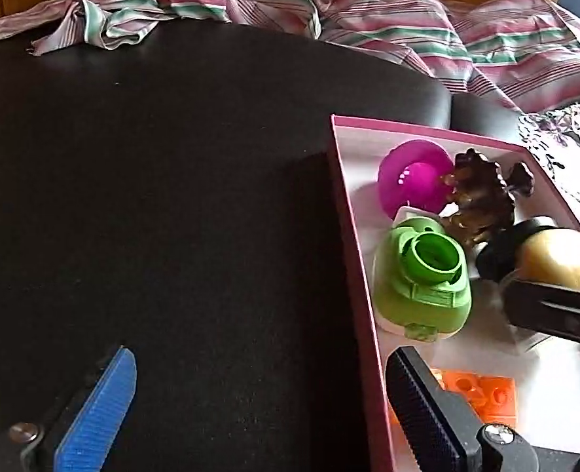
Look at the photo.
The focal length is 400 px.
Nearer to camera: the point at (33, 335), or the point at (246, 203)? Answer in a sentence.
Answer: When the point at (33, 335) and the point at (246, 203) are compared by distance to the camera, the closer is the point at (33, 335).
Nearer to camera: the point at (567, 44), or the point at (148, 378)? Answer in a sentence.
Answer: When the point at (567, 44) and the point at (148, 378) are compared by distance to the camera, the closer is the point at (148, 378).
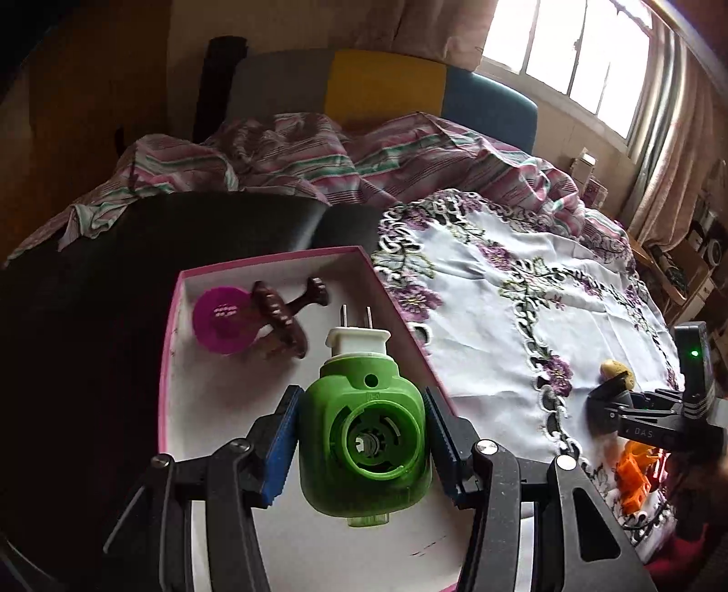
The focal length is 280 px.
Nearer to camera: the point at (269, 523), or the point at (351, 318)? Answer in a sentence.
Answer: When the point at (269, 523) and the point at (351, 318) are compared by distance to the camera, the closer is the point at (269, 523).
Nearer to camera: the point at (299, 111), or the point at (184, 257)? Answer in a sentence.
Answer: When the point at (299, 111) and the point at (184, 257) are compared by distance to the camera, the closer is the point at (184, 257).
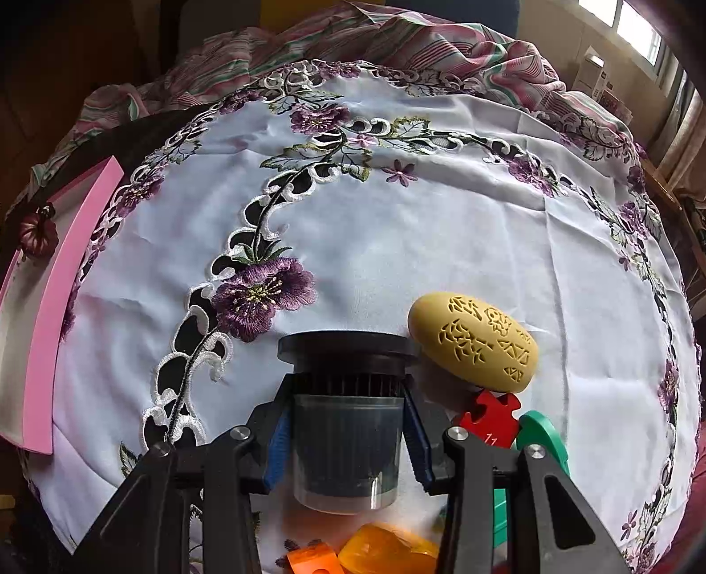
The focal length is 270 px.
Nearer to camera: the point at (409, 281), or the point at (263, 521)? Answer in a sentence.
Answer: When the point at (409, 281) and the point at (263, 521) are compared by distance to the camera, the closer is the point at (263, 521).
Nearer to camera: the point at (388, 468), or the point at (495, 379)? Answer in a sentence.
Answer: When the point at (388, 468) and the point at (495, 379) are compared by distance to the camera, the closer is the point at (388, 468).
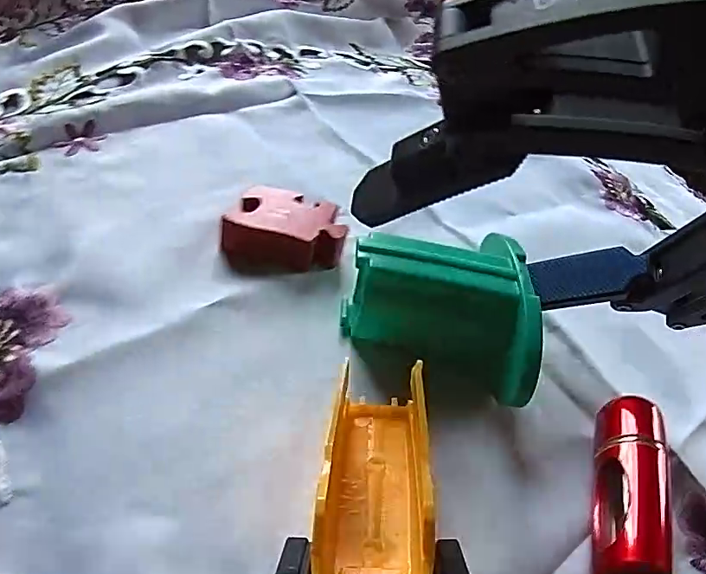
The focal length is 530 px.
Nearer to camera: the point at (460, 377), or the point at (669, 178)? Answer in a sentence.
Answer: When the point at (460, 377) and the point at (669, 178) are compared by distance to the camera, the closer is the point at (460, 377).
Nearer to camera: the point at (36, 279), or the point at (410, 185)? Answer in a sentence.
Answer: When the point at (36, 279) and the point at (410, 185) are compared by distance to the camera, the closer is the point at (410, 185).
